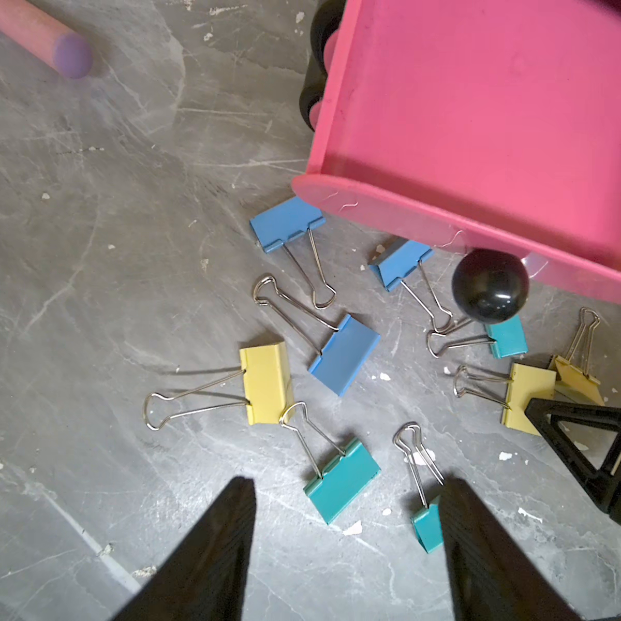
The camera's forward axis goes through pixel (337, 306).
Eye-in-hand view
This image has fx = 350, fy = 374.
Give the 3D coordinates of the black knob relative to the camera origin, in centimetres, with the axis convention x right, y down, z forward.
[5.8, -1.0, 13.6]
